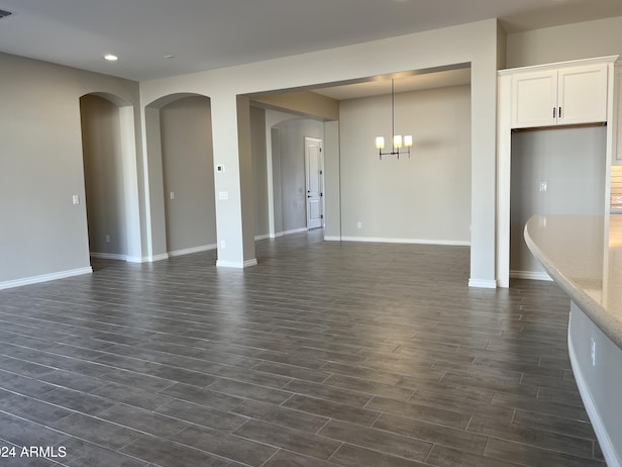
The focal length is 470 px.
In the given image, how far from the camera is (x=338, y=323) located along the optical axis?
417 centimetres

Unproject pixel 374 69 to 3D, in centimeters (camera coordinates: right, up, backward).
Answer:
(78, 203, -584)

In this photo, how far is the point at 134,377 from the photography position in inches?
122

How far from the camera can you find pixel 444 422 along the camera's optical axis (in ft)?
7.95

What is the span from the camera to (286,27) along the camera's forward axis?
519cm

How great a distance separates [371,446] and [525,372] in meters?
1.34

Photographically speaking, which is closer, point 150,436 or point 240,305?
point 150,436

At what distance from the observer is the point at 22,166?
619 cm

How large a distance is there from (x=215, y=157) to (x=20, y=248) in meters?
2.93

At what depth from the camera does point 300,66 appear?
6357 millimetres

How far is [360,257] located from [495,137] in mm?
3221

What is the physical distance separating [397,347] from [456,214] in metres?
5.98

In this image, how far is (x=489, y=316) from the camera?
427cm

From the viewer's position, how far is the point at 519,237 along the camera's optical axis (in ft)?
19.1

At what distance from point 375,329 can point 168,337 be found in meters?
1.73

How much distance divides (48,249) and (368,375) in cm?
538

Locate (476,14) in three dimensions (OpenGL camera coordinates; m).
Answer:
(1.73, 2.28, -4.94)

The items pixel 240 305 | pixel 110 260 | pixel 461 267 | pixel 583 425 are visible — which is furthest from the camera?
pixel 110 260

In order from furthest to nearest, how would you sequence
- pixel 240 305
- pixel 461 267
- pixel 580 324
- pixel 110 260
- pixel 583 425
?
pixel 110 260, pixel 461 267, pixel 240 305, pixel 580 324, pixel 583 425

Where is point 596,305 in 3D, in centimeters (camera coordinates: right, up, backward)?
(58, -15, -97)

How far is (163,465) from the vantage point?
2.11 metres

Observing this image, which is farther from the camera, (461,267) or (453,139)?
(453,139)
